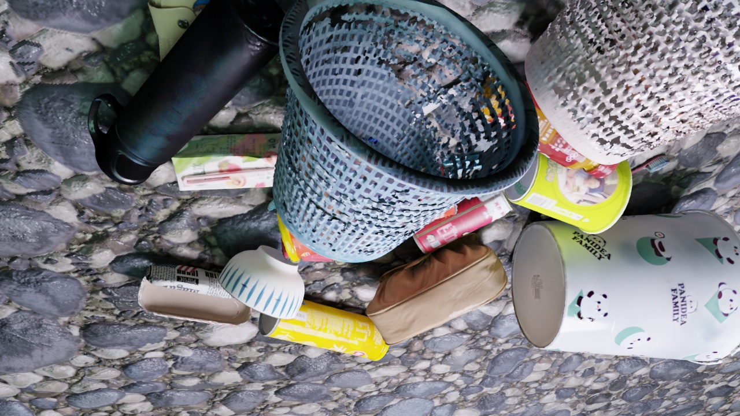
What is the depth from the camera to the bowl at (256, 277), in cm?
71.8
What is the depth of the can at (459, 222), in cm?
72.4
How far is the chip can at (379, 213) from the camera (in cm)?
66.8
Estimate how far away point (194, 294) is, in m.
0.70
